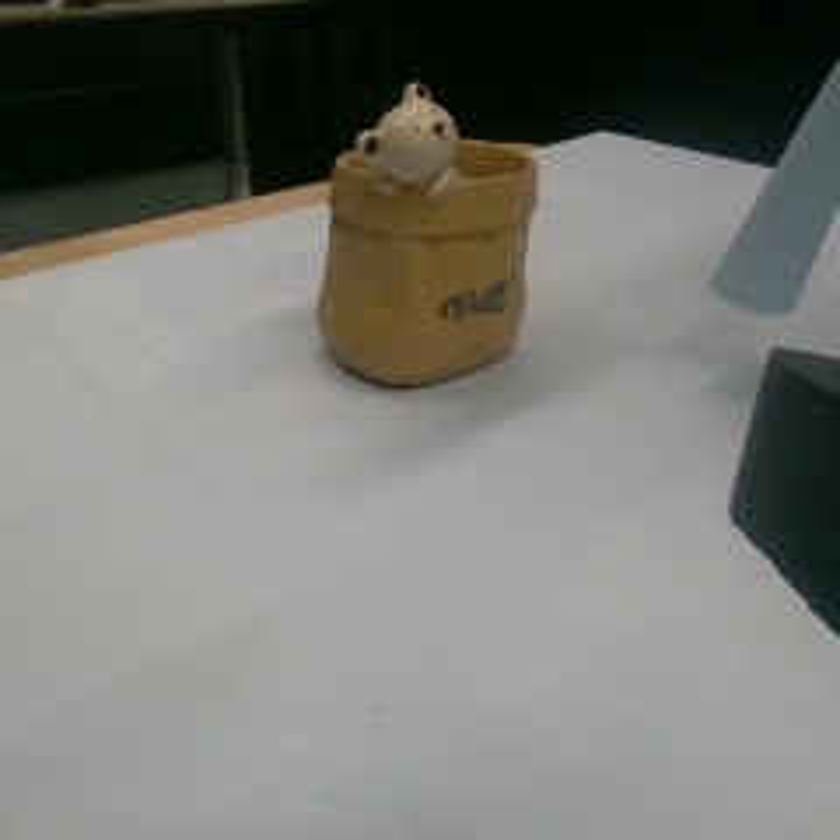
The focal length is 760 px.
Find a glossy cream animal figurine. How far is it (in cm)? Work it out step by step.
Pixel: (407, 148)
Edges: (378, 189), (449, 117)
Size in pixels = sqrt((449 - 378)^2 + (189 - 117)^2) = 101 px
Real size: about 3.2 cm
Distance = focal length * real size / size in pixels = 760 * 3.2 / 101 = 24.1 cm
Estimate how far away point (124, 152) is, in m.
1.718
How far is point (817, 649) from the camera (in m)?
0.184
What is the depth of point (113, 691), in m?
0.177
